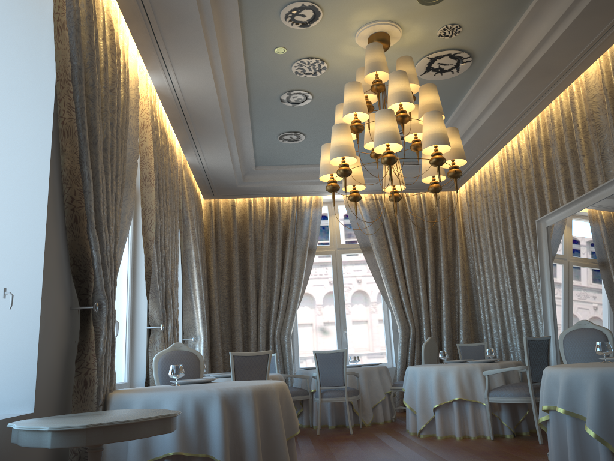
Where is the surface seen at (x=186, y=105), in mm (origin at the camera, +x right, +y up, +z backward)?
(-1459, 1517, -6454)

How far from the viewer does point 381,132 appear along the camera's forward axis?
4.68 metres

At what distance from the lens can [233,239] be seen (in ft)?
32.8

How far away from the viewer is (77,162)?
12.2 ft

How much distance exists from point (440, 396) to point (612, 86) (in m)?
4.04

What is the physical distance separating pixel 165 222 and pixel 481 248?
5.77 meters

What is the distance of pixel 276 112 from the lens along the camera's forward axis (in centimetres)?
734

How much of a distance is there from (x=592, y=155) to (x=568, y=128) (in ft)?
1.80

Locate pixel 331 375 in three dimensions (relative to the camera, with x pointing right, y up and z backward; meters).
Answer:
(0.34, -1.99, -7.29)

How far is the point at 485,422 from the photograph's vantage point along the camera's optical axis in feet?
20.1

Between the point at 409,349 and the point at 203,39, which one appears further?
the point at 409,349

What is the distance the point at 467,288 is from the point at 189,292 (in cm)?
529

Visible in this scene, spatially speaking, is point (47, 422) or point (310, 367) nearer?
point (47, 422)

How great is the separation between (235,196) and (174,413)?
7588 mm

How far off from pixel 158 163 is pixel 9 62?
8.76 feet

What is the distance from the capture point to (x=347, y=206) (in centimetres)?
1040

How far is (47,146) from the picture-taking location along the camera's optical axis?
360 cm

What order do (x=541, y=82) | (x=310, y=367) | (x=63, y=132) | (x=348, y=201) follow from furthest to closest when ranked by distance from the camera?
(x=348, y=201) → (x=310, y=367) → (x=541, y=82) → (x=63, y=132)

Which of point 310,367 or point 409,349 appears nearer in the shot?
point 310,367

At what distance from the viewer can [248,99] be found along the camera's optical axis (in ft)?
22.8

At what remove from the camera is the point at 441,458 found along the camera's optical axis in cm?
509

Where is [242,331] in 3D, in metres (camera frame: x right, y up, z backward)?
(-1.16, -1.81, -9.59)

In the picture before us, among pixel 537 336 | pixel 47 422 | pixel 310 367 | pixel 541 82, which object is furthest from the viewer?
pixel 310 367
